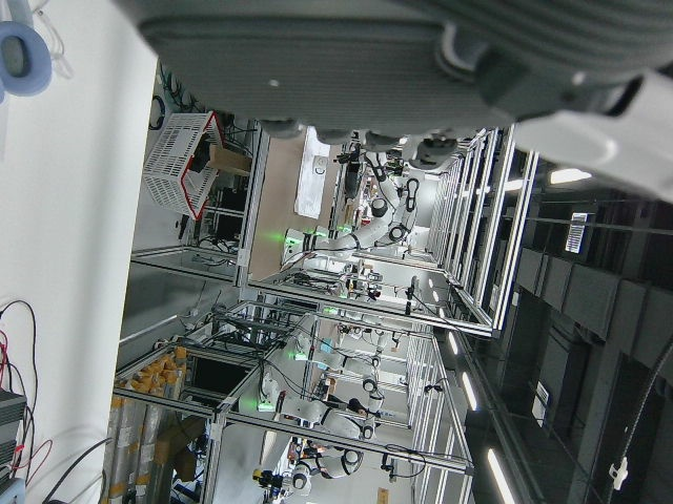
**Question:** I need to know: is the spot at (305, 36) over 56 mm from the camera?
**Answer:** Yes

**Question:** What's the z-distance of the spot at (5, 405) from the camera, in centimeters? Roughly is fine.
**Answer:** Approx. 83 cm

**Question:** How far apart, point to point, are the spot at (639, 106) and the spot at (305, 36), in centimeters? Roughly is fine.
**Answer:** Approx. 6 cm

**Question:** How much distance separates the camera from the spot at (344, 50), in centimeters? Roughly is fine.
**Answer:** Approx. 9 cm

